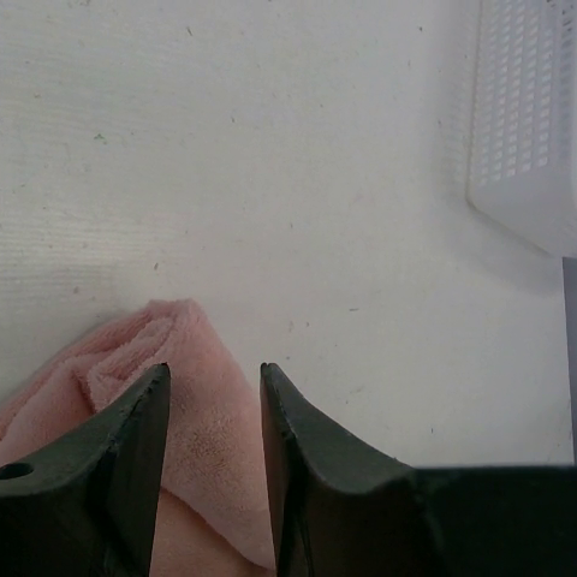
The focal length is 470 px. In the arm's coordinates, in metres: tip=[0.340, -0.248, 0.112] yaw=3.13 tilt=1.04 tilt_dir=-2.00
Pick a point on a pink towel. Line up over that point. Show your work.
Pink towel: at (214, 492)
Where the gripper would land: (140, 358)
Gap right in the image: about 0.034 m
Gap up in the image: about -0.061 m
Image right, in the arm's axes = (cos(yaw), sin(yaw)) = (cos(3.13), sin(3.13)) = (-1.000, 0.012)
Image up, in the arm's axes = (-sin(yaw), cos(yaw)) = (-0.012, -1.000)
Move = gap right * image right + gap up * image up = 0.034 * (-1.000, 0.012) + (-0.061) * (-0.012, -1.000) = (-0.033, 0.061) m
Target = tip + move = (0.340, -0.248) + (-0.033, 0.061) = (0.307, -0.187) m
Distance to move = sqrt((-0.033)^2 + 0.061^2) = 0.069 m
Already lined up (within 0.02 m)? 0.069 >= 0.02, so no
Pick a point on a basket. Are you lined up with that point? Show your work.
Basket: at (545, 111)
Where the gripper would land: (140, 358)
Gap right in the image: about 0.330 m
Gap up in the image: about 0.186 m
Image right, in the arm's axes = (cos(yaw), sin(yaw)) = (cos(3.13), sin(3.13)) = (-1.000, 0.012)
Image up, in the arm's axes = (-sin(yaw), cos(yaw)) = (-0.012, -1.000)
Move = gap right * image right + gap up * image up = 0.330 * (-1.000, 0.012) + 0.186 * (-0.012, -1.000) = (-0.332, -0.182) m
Target = tip + move = (0.340, -0.248) + (-0.332, -0.182) = (0.008, -0.430) m
Distance to move = sqrt((-0.332)^2 + (-0.182)^2) = 0.379 m
Lined up (within 0.02 m)? 0.379 >= 0.02, so no
